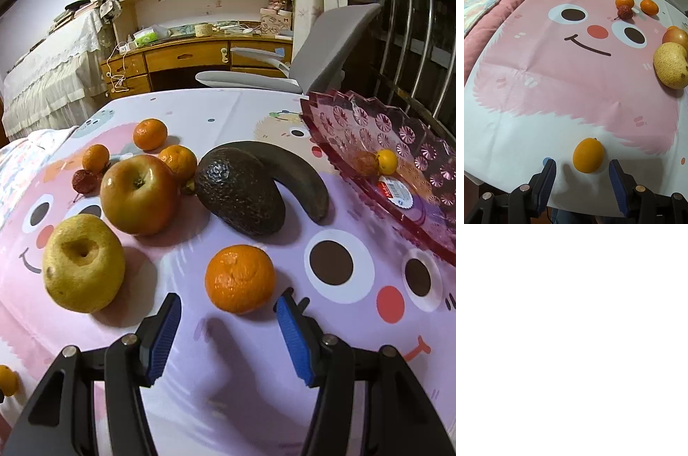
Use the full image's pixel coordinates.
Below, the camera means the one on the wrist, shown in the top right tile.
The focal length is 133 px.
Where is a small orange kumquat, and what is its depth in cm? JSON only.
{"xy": [588, 155], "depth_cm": 12.4}
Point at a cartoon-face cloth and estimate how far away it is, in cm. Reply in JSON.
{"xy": [560, 80], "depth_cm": 15.1}
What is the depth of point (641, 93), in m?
0.17
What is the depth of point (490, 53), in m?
0.14
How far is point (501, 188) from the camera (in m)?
0.13
